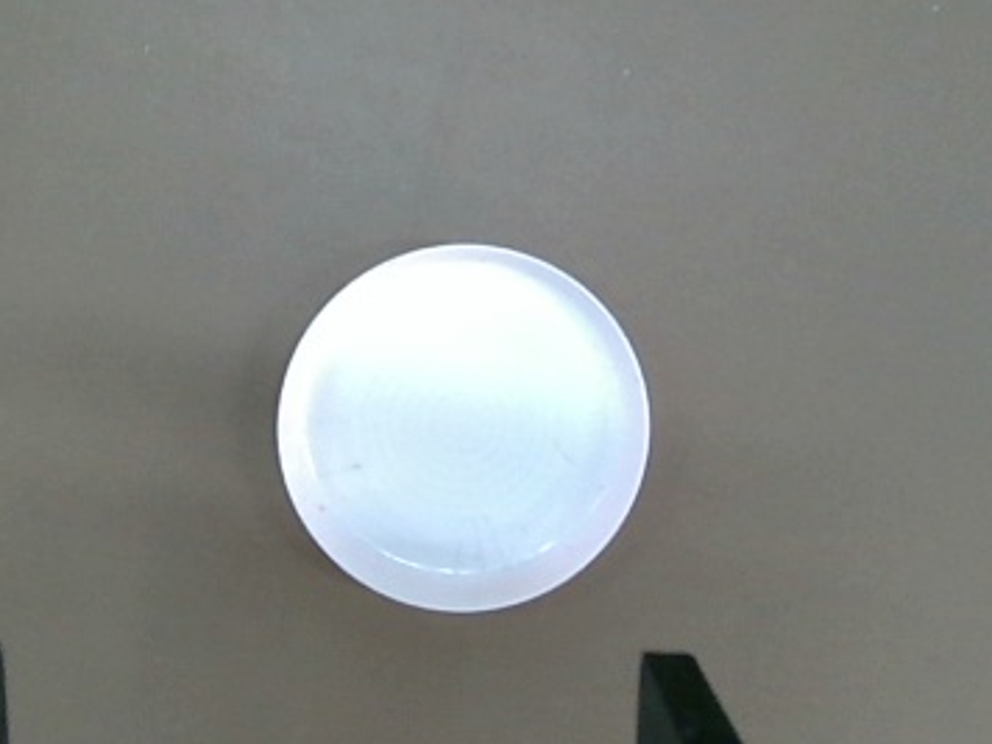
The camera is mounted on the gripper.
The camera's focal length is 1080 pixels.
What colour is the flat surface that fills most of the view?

The surface is a dull greyish brown.

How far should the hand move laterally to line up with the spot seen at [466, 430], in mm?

right by 47 millimetres

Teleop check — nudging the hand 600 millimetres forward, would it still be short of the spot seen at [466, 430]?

nope

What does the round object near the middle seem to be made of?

Probably plastic

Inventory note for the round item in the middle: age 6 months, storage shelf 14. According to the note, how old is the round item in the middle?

6 months

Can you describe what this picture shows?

A shiny white round dish or shallow bowl sits on a plain greyish-brown surface, with dark gripper parts at the bottom edge.

